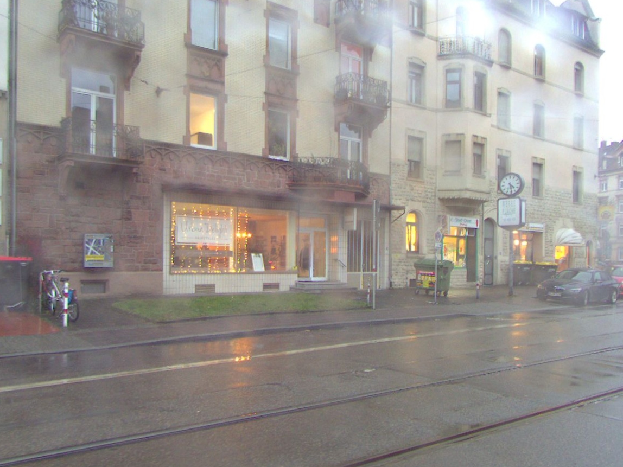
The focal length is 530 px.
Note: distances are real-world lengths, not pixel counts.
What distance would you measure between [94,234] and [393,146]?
48.9 ft

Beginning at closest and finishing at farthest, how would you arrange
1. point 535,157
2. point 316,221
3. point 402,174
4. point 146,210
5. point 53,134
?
point 53,134
point 146,210
point 316,221
point 402,174
point 535,157

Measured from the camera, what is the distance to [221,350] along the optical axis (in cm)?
1915

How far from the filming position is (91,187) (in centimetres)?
1632

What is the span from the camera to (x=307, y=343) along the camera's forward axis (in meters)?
9.41

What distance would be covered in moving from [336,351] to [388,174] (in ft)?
27.3

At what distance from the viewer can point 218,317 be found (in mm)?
12230

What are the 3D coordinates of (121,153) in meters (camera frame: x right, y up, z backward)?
(-6.23, 2.54, -16.97)

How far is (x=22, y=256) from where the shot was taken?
479 inches

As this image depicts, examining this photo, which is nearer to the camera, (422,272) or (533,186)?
(422,272)

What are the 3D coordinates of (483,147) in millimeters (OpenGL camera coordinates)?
(8660, 4167, -28798)

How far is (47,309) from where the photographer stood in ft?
39.4

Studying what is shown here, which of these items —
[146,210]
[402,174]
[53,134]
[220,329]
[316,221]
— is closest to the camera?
[220,329]

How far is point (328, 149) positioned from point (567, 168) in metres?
21.4

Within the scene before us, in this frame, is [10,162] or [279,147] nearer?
[10,162]

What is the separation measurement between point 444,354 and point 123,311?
7.55 meters

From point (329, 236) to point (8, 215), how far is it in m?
13.1

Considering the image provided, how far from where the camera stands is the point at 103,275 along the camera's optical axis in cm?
1648

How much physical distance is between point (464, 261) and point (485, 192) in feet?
12.6

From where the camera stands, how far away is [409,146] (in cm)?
2711

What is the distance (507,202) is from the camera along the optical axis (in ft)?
79.4

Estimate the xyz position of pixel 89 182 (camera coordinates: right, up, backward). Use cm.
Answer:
(-704, 157, -1627)
